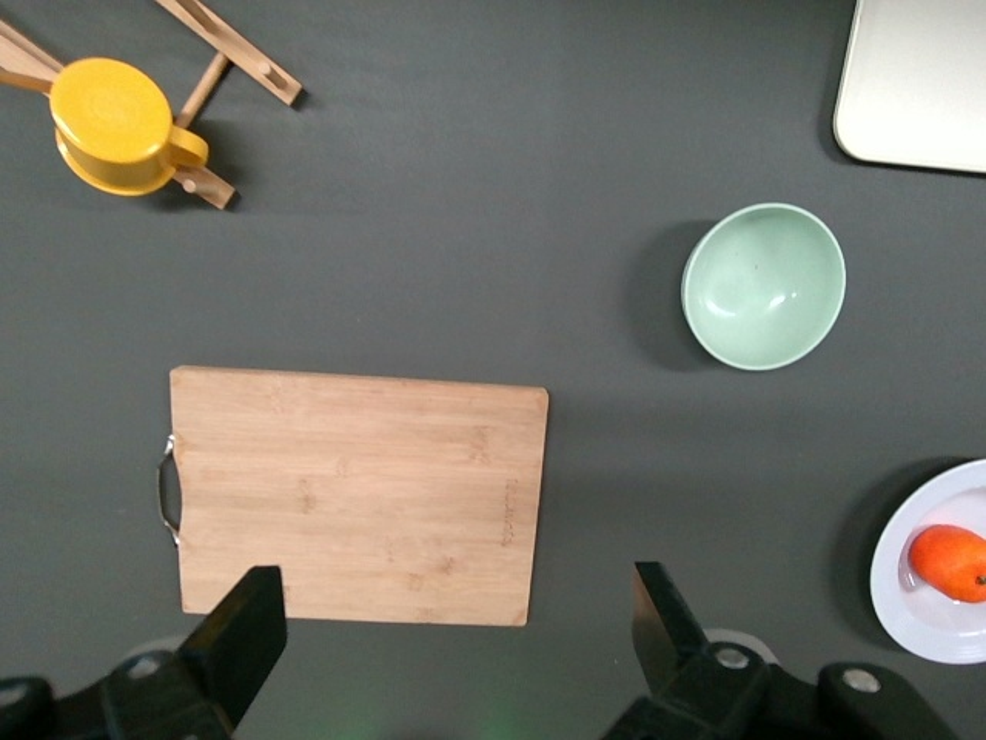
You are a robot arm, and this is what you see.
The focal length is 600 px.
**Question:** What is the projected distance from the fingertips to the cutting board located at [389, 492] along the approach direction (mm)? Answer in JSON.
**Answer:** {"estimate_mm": 376}

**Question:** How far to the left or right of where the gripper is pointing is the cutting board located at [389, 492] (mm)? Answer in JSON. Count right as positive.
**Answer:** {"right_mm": -90}

